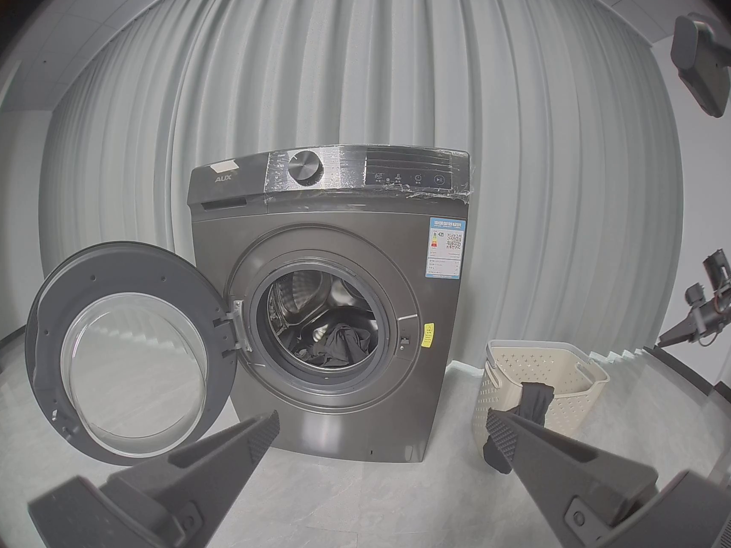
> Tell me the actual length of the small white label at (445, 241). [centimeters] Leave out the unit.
11.2
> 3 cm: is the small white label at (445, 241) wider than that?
Yes.
